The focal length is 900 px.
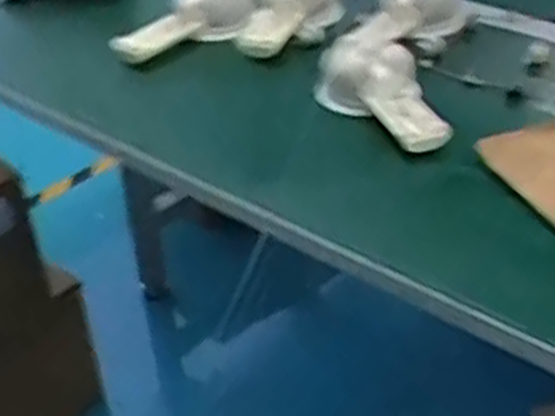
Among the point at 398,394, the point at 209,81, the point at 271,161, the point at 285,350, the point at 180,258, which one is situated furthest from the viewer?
the point at 180,258

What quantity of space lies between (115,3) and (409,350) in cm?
55.0

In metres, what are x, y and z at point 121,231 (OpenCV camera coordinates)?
(-0.308, 0.045, 1.828)

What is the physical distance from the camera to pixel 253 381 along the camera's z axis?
137.8 cm

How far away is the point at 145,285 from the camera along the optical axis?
1880mm

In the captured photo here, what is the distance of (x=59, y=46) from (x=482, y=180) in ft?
1.720

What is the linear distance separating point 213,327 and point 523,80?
3.783ft

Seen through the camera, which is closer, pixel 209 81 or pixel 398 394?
pixel 209 81

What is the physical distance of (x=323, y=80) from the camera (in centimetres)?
83.9

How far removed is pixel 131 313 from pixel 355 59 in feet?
3.873

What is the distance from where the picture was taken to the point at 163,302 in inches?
74.42

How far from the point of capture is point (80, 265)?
6.169 feet

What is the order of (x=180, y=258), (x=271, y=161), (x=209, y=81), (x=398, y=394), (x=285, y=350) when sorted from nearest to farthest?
(x=271, y=161) → (x=209, y=81) → (x=398, y=394) → (x=285, y=350) → (x=180, y=258)

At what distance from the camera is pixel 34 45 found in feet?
3.404

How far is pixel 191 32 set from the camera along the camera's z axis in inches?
37.16

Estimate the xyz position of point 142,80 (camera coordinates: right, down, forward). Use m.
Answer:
(-0.139, -0.132, 0.941)

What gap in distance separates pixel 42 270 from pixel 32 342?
0.117m

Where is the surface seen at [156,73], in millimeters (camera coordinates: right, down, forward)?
(-124, -139, 940)

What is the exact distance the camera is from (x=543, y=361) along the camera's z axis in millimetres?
570

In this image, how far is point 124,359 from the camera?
6.322 feet

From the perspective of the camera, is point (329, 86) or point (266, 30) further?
point (266, 30)

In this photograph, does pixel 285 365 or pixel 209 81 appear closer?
pixel 209 81

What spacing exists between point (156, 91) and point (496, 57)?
13.89 inches
